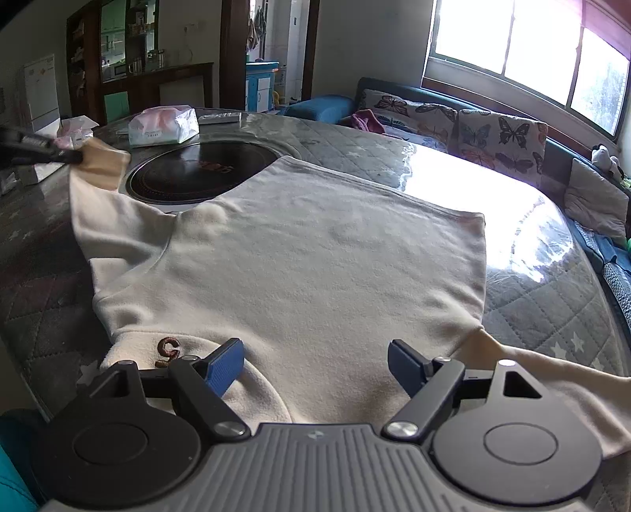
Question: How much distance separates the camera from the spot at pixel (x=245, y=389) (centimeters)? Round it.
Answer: 15

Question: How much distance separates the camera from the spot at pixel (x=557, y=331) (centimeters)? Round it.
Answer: 20

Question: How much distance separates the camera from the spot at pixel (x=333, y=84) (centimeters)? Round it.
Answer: 179

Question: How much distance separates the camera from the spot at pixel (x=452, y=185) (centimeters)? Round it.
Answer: 41

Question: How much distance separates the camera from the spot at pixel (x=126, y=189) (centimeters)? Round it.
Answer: 34

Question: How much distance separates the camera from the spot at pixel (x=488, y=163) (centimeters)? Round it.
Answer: 145

